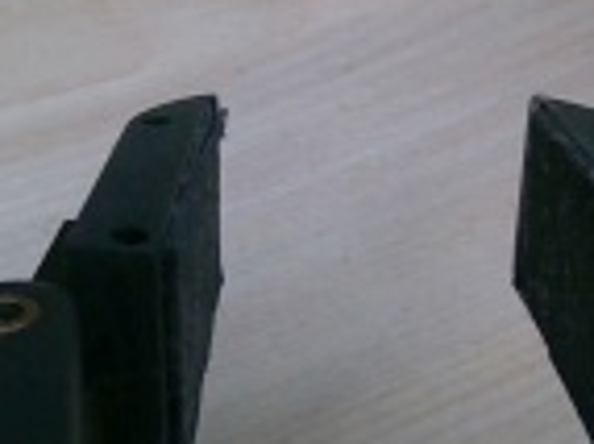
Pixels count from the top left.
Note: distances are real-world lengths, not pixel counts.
Please give distance of the spot at (371, 433) from the spot at (2, 114).
Answer:
~3.1 inches
What's the distance between the spot at (51, 26) and the spot at (367, 118)?
Answer:
~2.3 inches
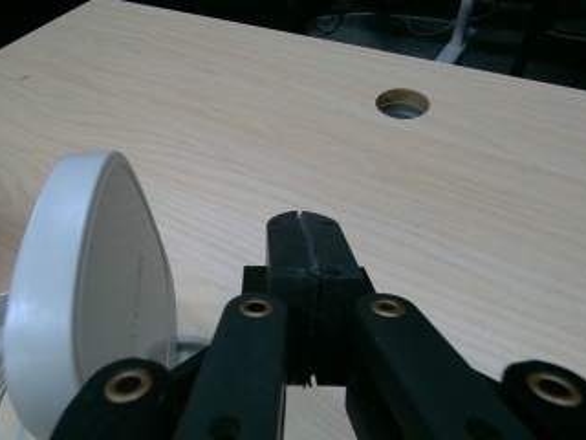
Please give distance of the spot at (204, 208) from the spot at (513, 175).
Answer:
~9.7 inches
What's the distance between the spot at (493, 358) and the spot at (37, 48)?
Answer:
~25.0 inches
